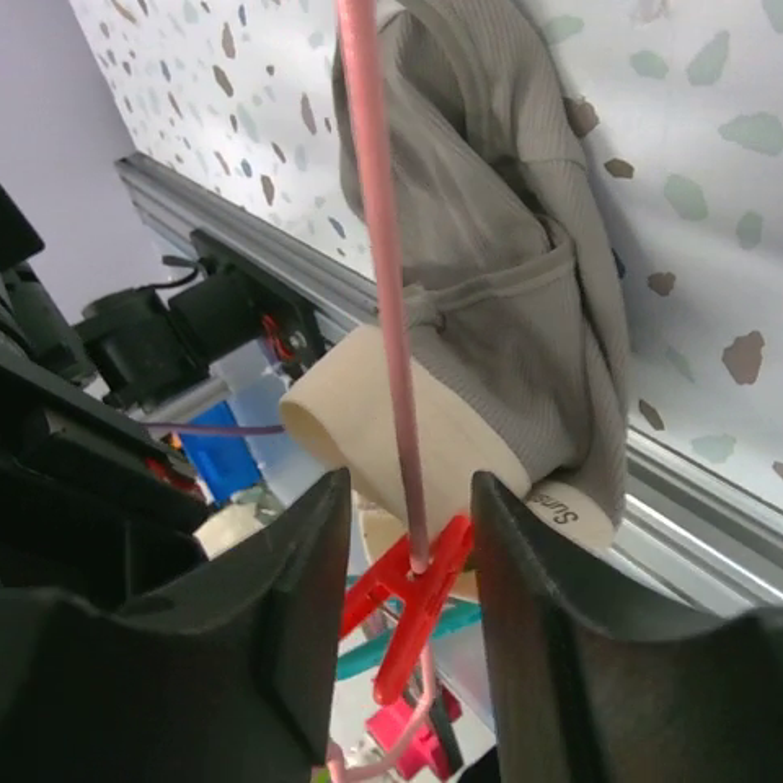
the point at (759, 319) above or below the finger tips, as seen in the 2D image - Above
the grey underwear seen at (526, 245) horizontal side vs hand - Right
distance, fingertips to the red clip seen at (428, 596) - 3.0 cm
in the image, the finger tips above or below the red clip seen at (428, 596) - Above
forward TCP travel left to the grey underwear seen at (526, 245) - 9.3 cm
